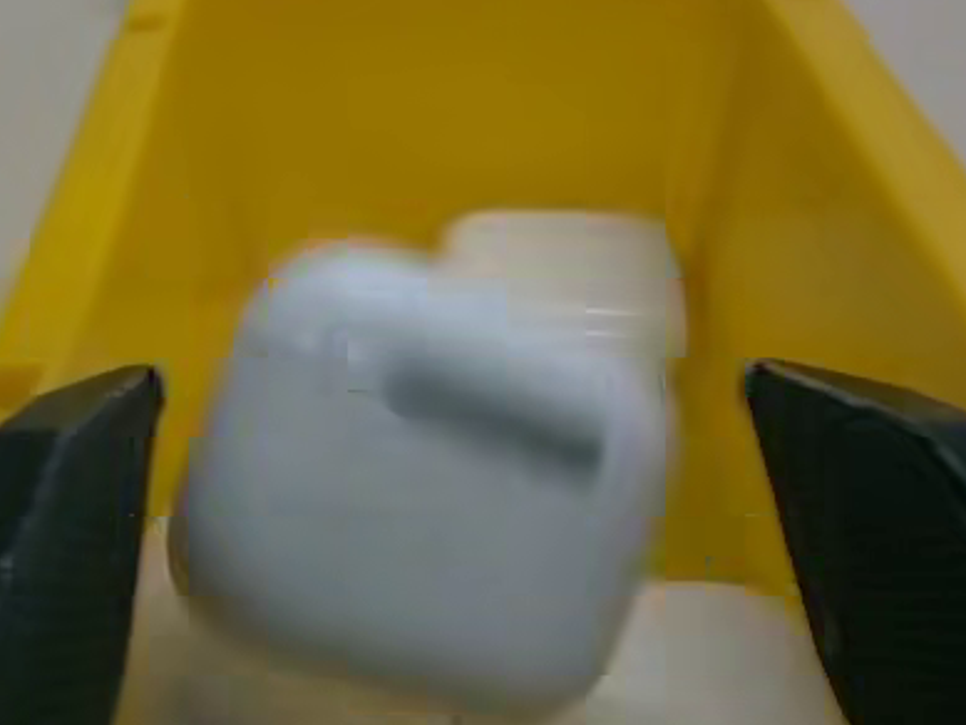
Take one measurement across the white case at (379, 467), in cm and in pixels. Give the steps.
Real size ~ 4.4 cm
Edges: (212, 407), (642, 562)
Size in pixels = sqrt((642 - 212)**2 + (562 - 407)**2) = 457 px
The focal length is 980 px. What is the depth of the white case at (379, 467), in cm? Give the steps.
Distance from the camera = focal length * real size / size in pixels = 980 * 4.4 / 457 = 9.4 cm
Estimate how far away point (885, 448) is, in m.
0.073
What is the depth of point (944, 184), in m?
0.126
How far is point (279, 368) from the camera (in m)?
0.092
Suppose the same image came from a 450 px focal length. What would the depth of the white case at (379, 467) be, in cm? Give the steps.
Distance from the camera = focal length * real size / size in pixels = 450 * 4.4 / 457 = 4.3 cm
